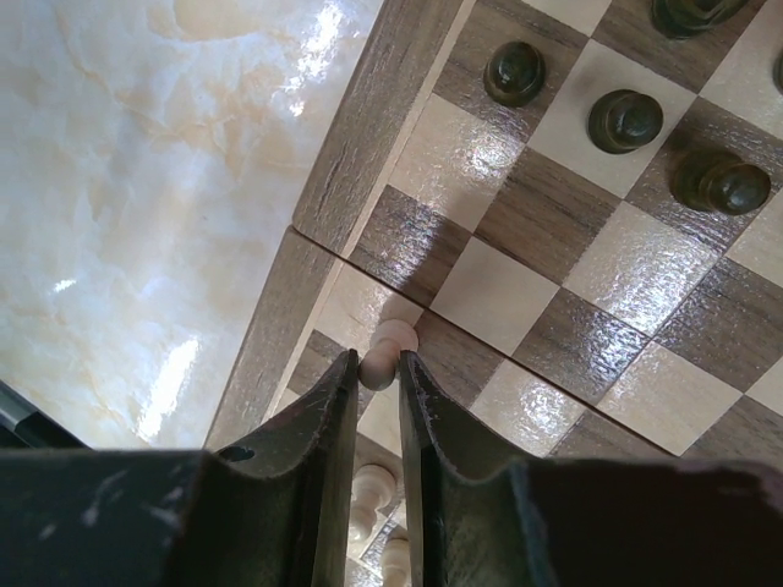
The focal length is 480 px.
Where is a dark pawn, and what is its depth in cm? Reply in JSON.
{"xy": [627, 119], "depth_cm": 10.2}
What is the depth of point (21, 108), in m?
0.21
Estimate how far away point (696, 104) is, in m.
0.12
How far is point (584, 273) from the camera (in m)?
0.14
